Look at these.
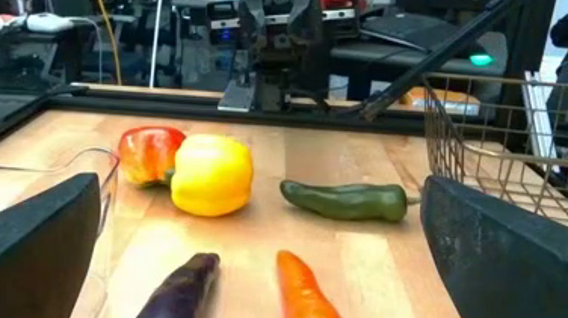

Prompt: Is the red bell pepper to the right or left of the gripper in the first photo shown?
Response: Left.

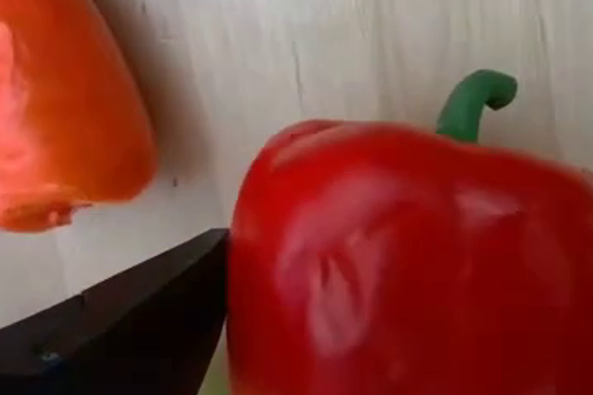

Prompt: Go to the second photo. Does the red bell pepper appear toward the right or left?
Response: Right.

